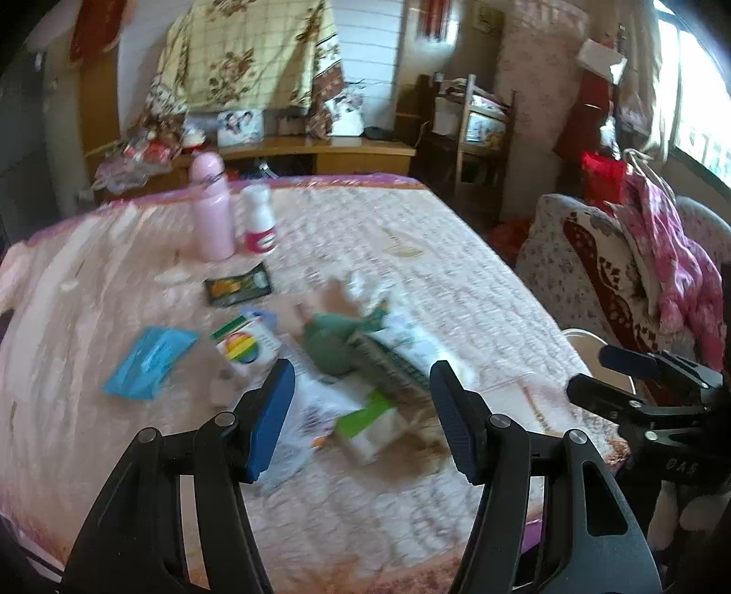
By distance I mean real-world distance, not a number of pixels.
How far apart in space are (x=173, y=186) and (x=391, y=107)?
134.7 cm

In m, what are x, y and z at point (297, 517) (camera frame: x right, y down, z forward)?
(-0.051, 0.174, 0.170)

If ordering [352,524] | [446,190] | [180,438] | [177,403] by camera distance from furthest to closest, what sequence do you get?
[446,190]
[177,403]
[352,524]
[180,438]

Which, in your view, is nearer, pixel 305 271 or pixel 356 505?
pixel 356 505

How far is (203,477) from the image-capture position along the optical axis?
1.93 inches

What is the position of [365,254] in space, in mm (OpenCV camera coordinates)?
(7, -72, 453)

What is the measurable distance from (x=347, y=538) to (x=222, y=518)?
0.189 metres

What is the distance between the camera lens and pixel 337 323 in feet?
0.882

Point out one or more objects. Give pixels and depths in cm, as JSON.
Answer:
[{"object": "carton", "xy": [393, 361], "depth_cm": 23.2}, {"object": "green box", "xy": [370, 425], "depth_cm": 22.4}, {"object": "rainbow box", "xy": [247, 350], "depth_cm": 23.3}, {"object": "blue packet", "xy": [151, 357], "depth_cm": 22.8}]

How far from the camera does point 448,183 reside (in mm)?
1407

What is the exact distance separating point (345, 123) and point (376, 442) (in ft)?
5.554

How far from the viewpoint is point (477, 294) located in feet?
1.320

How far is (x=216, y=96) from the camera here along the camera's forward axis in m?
1.067

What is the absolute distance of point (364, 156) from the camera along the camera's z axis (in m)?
1.357

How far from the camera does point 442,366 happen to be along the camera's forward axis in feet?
0.357

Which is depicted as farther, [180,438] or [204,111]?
[204,111]

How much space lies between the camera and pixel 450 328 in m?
0.346

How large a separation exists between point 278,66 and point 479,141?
1.162m
